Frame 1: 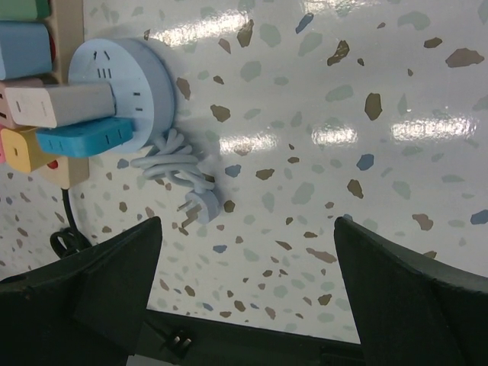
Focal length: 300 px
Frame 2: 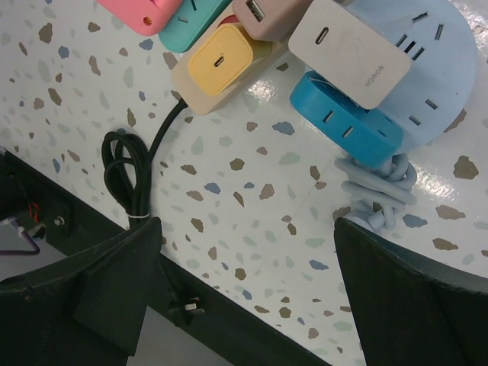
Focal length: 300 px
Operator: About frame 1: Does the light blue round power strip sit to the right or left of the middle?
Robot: Left.
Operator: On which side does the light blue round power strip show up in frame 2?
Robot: Right.
